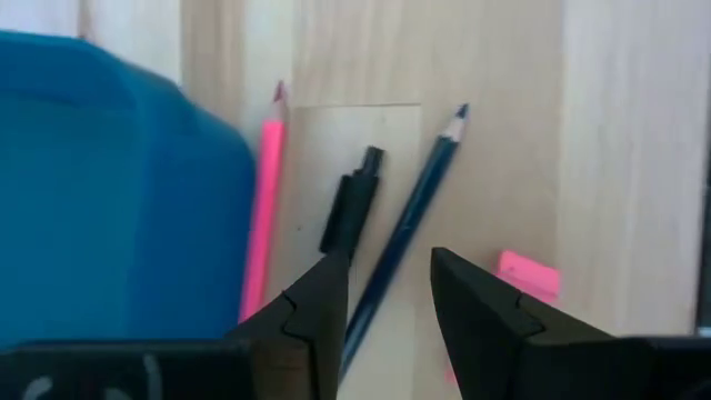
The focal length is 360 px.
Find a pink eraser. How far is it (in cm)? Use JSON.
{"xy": [534, 278], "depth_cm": 12.5}
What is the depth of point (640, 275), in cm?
12.5
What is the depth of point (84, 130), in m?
0.15
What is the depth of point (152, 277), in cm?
8.7
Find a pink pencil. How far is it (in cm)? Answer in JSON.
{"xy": [274, 126], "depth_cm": 13.6}
